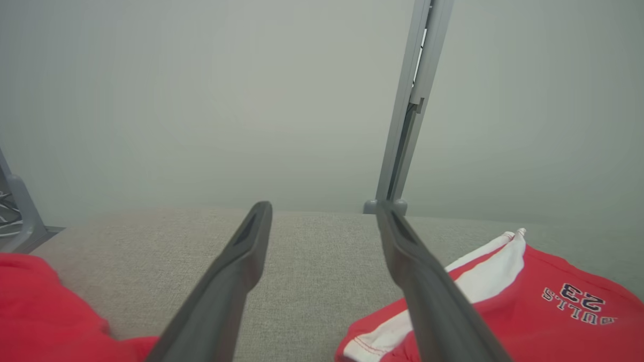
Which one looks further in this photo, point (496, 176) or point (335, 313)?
point (496, 176)

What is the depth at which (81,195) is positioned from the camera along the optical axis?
68.8 centimetres

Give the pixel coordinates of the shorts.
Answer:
(562, 317)

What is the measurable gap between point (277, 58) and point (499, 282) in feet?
1.75

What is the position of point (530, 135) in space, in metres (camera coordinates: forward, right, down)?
(0.612, 0.502, -0.110)

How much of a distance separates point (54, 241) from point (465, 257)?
49.4 centimetres

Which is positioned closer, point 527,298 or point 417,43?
point 527,298

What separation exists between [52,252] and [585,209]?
3.701 feet

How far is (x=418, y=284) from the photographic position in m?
0.07

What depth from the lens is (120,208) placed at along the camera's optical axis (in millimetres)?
705

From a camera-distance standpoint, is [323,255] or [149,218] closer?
[323,255]

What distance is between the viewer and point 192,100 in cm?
58.3

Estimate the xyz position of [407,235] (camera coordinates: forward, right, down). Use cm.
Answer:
(8.6, 2.9, 1.8)

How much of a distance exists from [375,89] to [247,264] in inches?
22.09

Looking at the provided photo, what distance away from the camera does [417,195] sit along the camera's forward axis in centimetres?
69.7

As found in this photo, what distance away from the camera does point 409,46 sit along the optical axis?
1.764ft

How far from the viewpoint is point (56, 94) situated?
1.880ft

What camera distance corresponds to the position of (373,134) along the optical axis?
2.020 feet
